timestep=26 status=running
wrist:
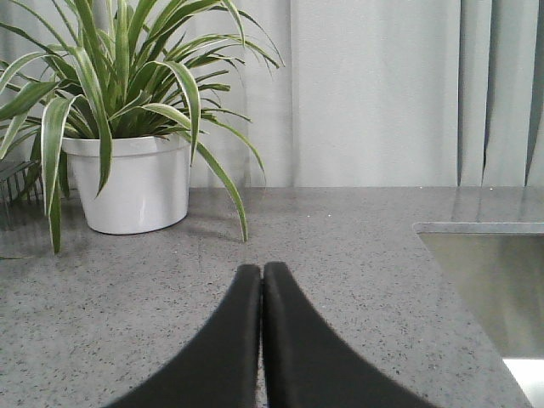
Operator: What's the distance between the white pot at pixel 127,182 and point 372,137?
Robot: 416 mm.
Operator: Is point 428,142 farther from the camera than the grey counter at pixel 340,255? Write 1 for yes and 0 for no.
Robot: 1
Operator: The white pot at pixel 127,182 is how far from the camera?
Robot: 534 mm.
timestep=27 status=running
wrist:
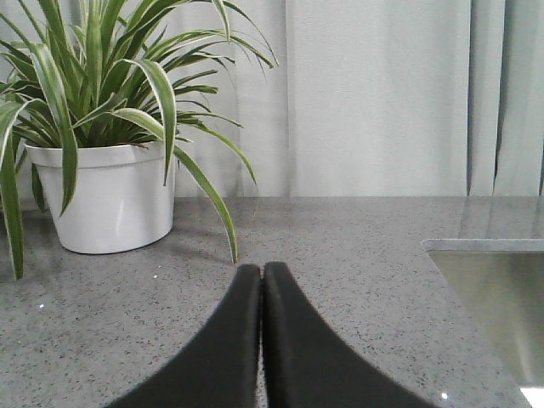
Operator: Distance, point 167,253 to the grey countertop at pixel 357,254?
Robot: 223 mm.
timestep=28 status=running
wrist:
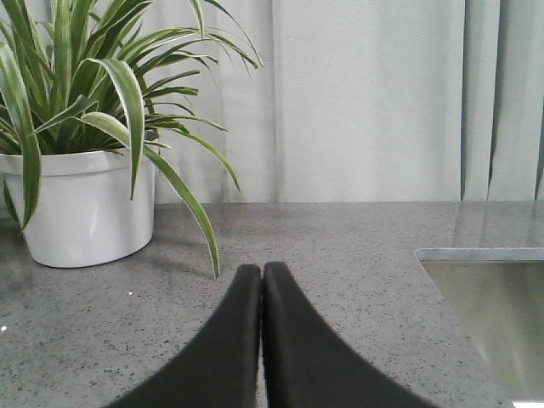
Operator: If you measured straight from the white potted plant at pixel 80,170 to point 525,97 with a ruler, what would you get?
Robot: 595 mm.
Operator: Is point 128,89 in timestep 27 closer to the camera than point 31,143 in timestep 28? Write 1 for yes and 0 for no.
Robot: 0
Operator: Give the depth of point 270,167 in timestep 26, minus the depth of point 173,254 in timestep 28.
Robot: 260 mm.
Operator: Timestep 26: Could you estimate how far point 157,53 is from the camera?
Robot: 529 mm.
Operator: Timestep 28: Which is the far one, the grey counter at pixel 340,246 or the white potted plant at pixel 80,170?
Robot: The grey counter.
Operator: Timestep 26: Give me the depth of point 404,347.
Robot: 319 mm.
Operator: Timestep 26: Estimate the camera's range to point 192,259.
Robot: 484 mm.
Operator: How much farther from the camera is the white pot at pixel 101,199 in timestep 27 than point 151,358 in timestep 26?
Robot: 159 mm.
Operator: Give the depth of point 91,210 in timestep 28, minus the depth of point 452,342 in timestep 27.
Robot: 129 mm.
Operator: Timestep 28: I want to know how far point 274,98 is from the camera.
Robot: 633 mm.
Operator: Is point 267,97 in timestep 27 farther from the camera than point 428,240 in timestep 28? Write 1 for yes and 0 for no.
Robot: 1
